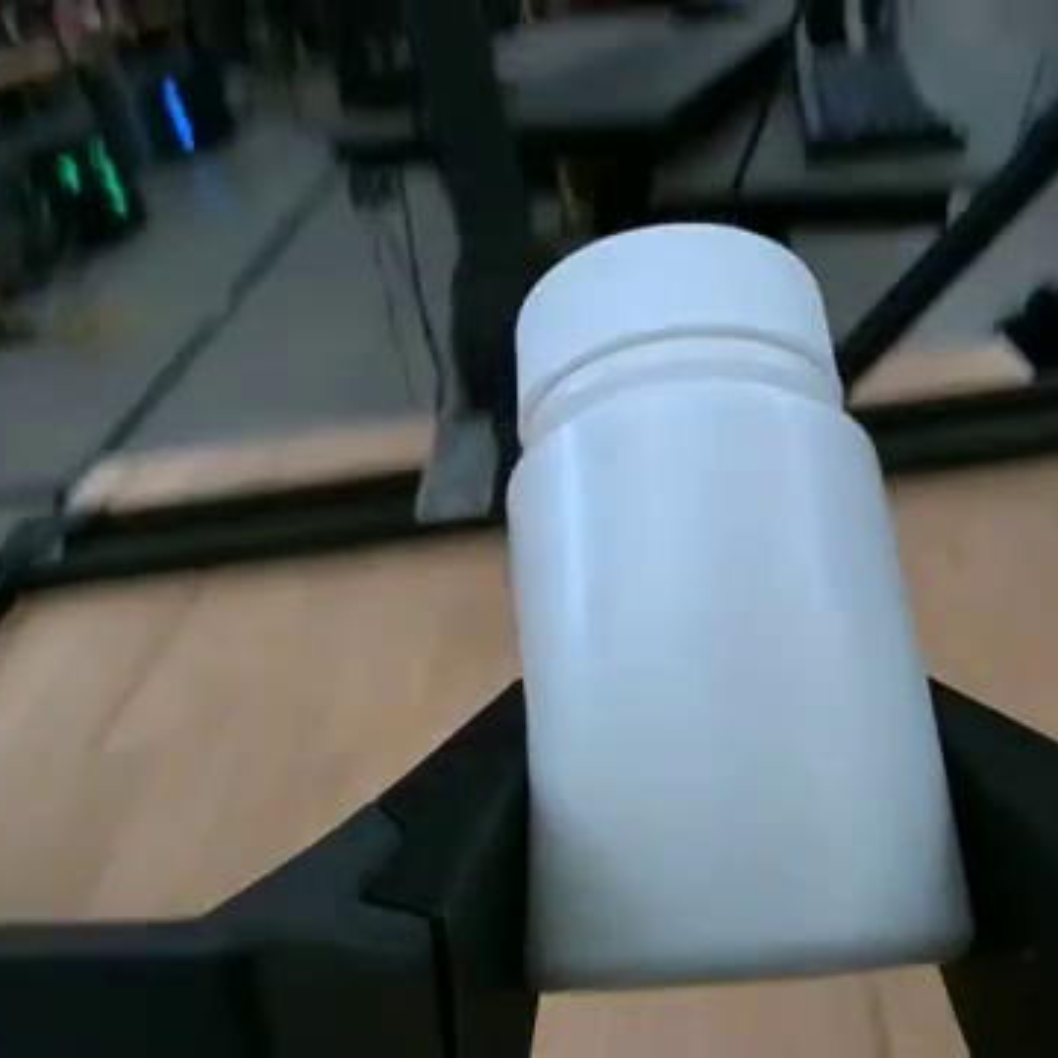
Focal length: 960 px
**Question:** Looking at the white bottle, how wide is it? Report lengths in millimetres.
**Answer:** 34 mm

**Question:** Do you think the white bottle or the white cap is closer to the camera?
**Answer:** The white bottle

